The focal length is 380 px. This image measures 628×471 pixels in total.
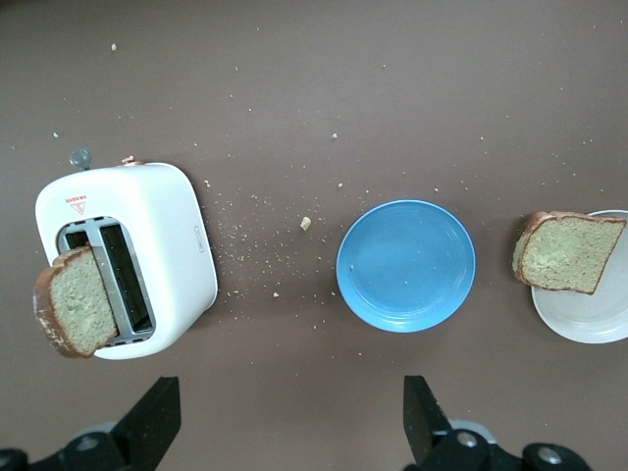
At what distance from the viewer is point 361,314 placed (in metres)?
0.560

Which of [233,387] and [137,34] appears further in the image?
[233,387]

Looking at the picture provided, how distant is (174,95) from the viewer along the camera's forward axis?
53.1 cm

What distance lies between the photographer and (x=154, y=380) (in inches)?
24.85

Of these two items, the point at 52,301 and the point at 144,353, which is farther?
the point at 144,353

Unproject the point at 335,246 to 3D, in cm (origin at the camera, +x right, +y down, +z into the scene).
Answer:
(2.6, 1.0, 56.5)

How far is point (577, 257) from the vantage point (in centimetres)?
50.9

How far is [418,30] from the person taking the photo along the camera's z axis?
496 mm

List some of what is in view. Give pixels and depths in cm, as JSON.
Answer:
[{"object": "toaster slice", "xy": [78, 305], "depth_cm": 38.9}]

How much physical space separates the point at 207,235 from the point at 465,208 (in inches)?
14.94

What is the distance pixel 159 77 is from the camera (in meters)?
0.527

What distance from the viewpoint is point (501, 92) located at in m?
0.506

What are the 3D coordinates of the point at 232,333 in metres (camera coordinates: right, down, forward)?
(-0.135, 0.148, 0.604)

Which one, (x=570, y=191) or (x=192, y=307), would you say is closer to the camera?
(x=192, y=307)

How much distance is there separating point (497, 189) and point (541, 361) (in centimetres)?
28.0

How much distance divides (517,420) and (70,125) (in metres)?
0.824

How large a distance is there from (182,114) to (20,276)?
0.377m

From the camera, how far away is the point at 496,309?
571 millimetres
